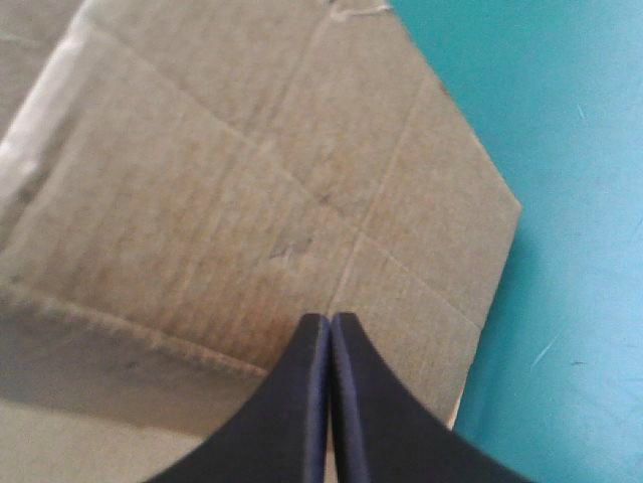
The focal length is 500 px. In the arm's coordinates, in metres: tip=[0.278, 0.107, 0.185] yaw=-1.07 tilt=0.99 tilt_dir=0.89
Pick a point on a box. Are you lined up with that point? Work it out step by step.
Box: pixel (251, 201)
Going straight down, the gripper lands at: (461, 416)
Gap right in the picture ≈ -0.001 m
Gap up in the picture ≈ 0.025 m
Picture right, in the arm's axes = (cos(yaw), sin(yaw)) = (cos(-1.07), sin(-1.07)) = (0.480, -0.877)
Picture up, in the arm's axes = (-sin(yaw), cos(yaw)) = (0.877, 0.480)
Move = gap right * picture right + gap up * picture up = -0.001 * (0.480, -0.877) + 0.025 * (0.877, 0.480) = (0.021, 0.013) m
Target = tip + move = (0.278, 0.107) + (0.021, 0.013) = (0.299, 0.120) m
Length of the move = sqrt(0.021^2 + 0.013^2) = 0.025 m
Lined up (within 0.02 m)? 0.025 >= 0.02, so no
